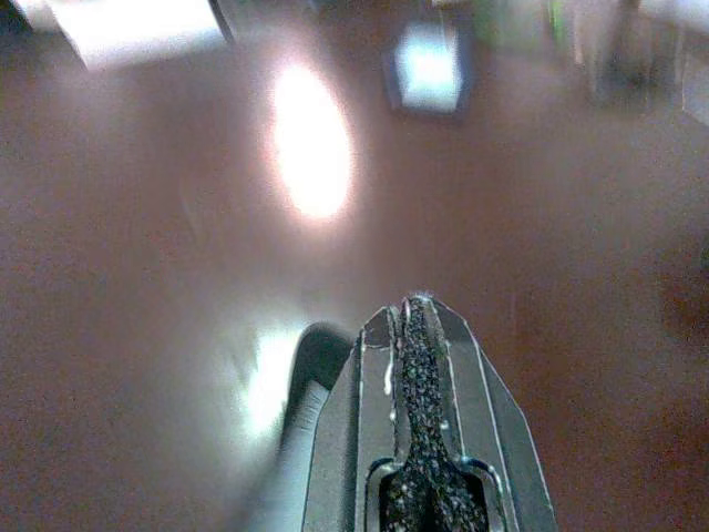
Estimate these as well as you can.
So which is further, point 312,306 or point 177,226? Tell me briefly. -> Between point 312,306 and point 177,226, the greater distance from the camera belongs to point 177,226.
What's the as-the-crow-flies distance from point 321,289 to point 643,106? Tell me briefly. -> A straight line from point 321,289 to point 643,106 would be 299 mm long.
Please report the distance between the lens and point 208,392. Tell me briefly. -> Point 208,392 lies at roughly 203 mm from the camera.
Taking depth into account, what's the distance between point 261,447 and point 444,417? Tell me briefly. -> The distance of point 261,447 from point 444,417 is about 134 mm.
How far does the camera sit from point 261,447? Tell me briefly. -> The distance from the camera to point 261,447 is 184 mm.
